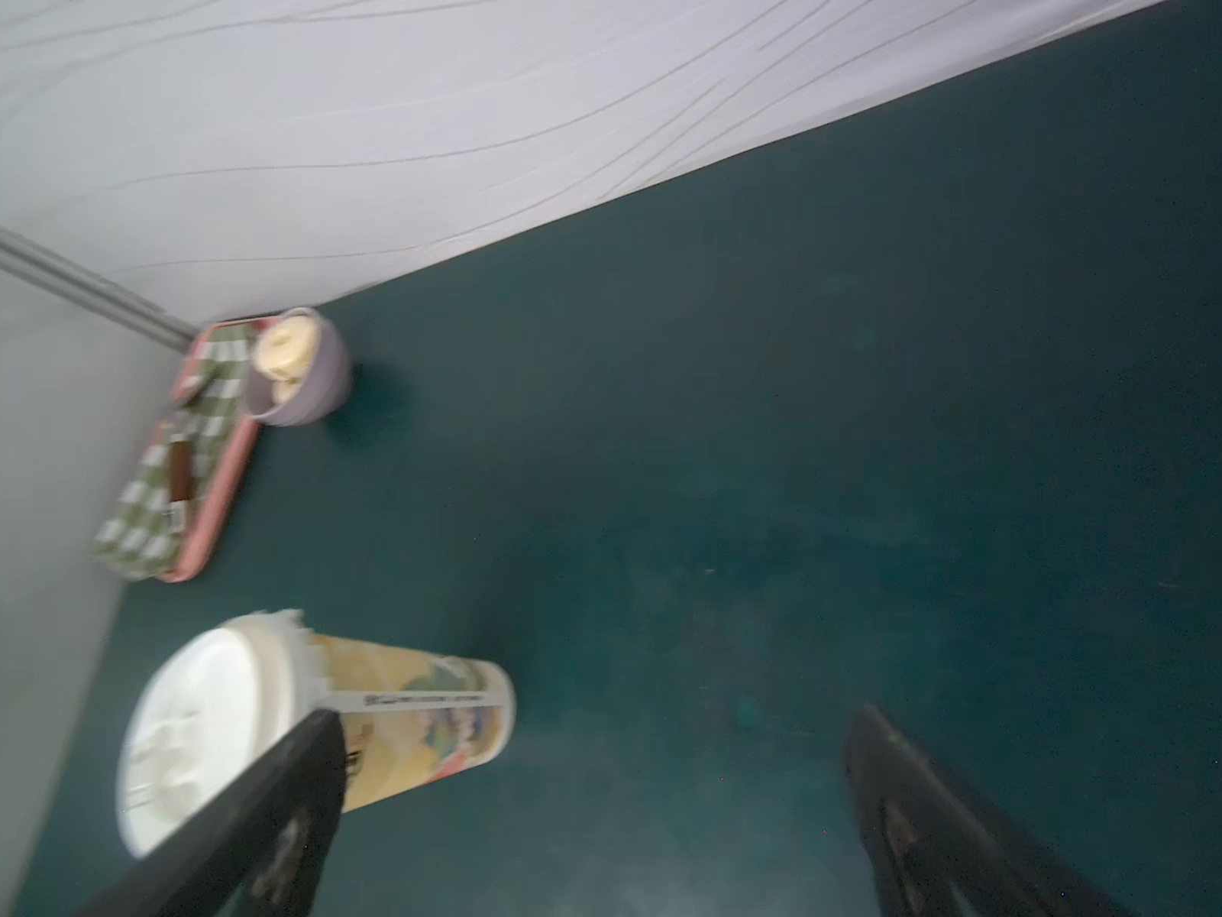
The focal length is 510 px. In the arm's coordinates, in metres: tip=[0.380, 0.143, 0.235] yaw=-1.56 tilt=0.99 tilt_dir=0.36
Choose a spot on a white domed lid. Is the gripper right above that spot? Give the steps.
White domed lid: at (191, 743)
Where the gripper would land: (772, 726)
Offset right in the image ~ -0.226 m
Offset up in the image ~ -0.009 m
Image right, in the arm's axes = (cos(yaw), sin(yaw)) = (cos(-1.56), sin(-1.56)) = (0.011, -1.000)
Image up, in the arm's axes = (-sin(yaw), cos(yaw)) = (1.000, 0.011)
Move = offset right * image right + offset up * image up = -0.226 * (0.011, -1.000) + (-0.009) * (1.000, 0.011) = (-0.011, 0.226) m
Target = tip + move = (0.380, 0.143) + (-0.011, 0.226) = (0.369, 0.369) m
Length of the move = sqrt((-0.011)**2 + 0.226**2) = 0.226 m
Lined up (within 0.02 m)? 0.226 >= 0.02, so no
